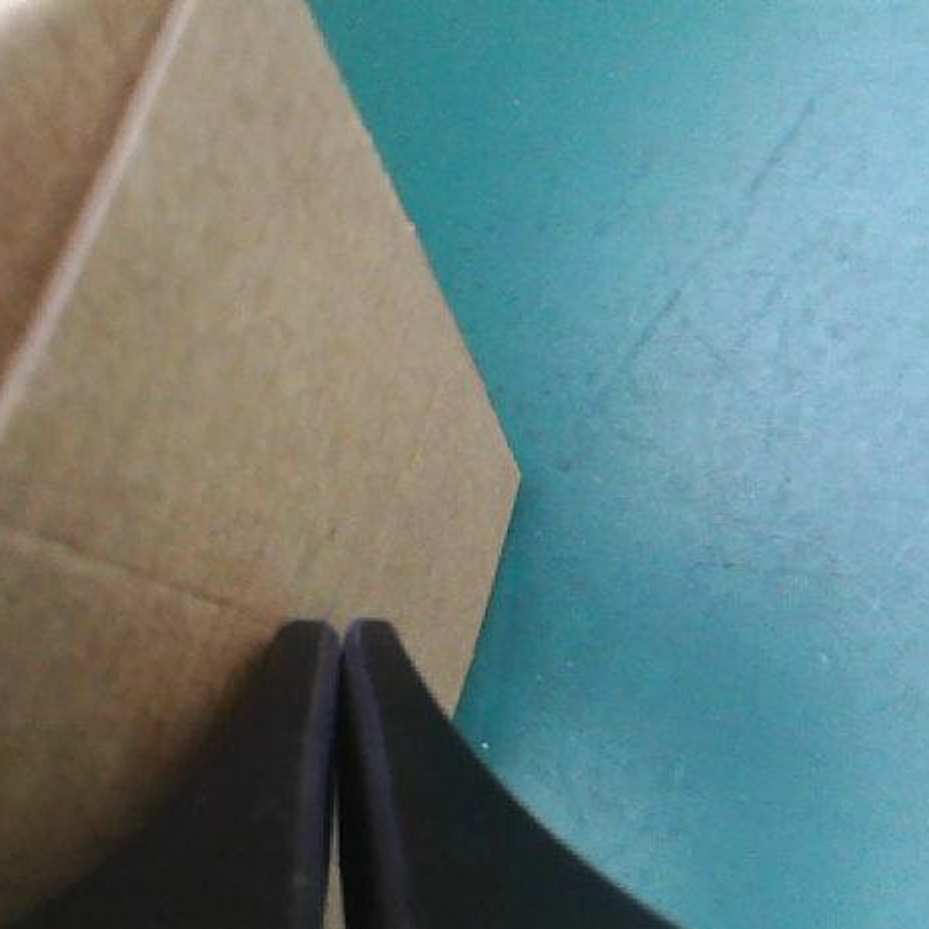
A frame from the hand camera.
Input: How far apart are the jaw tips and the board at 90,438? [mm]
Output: ~57mm.
